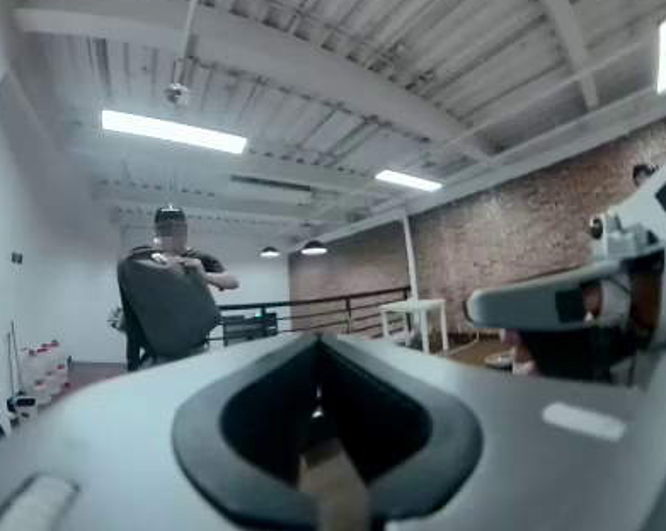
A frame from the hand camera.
Of the surface at (378, 97) and the surface at (241, 244), the shallower in depth is the surface at (378, 97).
Relative to the camera, the surface at (450, 189) sits at a depth of 13.9 ft.
A string stretched from the surface at (269, 92) to the surface at (378, 97) would measure 3.4 ft.
Comparing the surface at (334, 215) and the surface at (327, 152), the smaller distance from the camera belongs to the surface at (327, 152).
